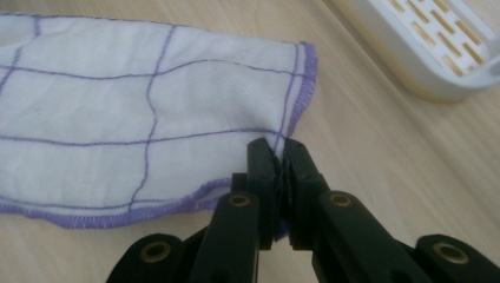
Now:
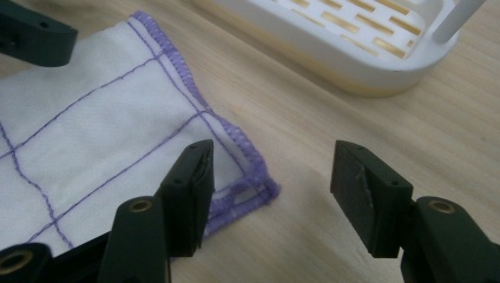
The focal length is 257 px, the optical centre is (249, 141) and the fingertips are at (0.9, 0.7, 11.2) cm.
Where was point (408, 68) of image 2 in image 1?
[462, 86]
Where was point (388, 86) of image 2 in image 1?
[440, 94]
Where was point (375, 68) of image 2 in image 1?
[438, 78]
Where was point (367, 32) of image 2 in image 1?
[441, 48]
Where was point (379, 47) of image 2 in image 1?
[444, 63]
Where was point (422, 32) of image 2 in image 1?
[484, 62]
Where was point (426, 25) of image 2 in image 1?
[489, 58]
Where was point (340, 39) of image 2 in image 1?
[419, 47]
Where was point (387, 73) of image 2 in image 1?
[445, 84]
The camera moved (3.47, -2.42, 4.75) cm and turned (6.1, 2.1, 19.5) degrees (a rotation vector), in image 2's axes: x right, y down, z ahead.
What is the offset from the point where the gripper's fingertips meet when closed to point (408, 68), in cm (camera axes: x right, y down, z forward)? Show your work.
In image 1: (462, 86)
Lens distortion: small, but the point shifts too little to triangulate reliably
Estimated depth ≈ 11.2 cm
Right of the camera = (x - centre x) * depth / focal length = (408 - 249) * 11.2 / 257 = 6.9 cm
Down from the camera = (y - centre y) * depth / focal length = (68 - 141) * 11.2 / 257 = -3.2 cm
From the fingertips = (right, down, depth) - fingertips = (6.9, -3.2, 11.2) - (0.9, 0.7, 11.2) = (6.0, -3.9, 0.0) cm
Between the fingers? no
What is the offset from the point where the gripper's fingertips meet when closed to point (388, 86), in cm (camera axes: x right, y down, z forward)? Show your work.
In image 1: (440, 94)
Lens distortion: small
With the camera's turn undone = (440, 94) rotated by (-6.1, -2.1, -19.5) degrees = (401, 66)
Parallax in y = 66 - 86 = -20 px
Pixels from centre = 66 - 141 = -75 px
Depth = (focal length * move down - pixels from centre * move ahead) / parallax = (257 * (-2.42) - (-75) * 4.75) / (-20) = (-621.94 - (-356.25)) / (-20) = -265.69 / (-20) = 13.3 cm
Right of the camera = (x - centre x) * depth / focal length = (388 - 249) * 13.3 / 257 = 7.2 cm
Down from the camera = (y - centre y) * depth / focal length = (86 - 141) * 13.3 / 257 = -2.8 cm
From the fingertips = (right, down, depth) - fingertips = (7.2, -2.8, 13.3) - (0.9, 0.7, 11.2) = (6.3, -3.5, 2.1) cm
Between the fingers? no
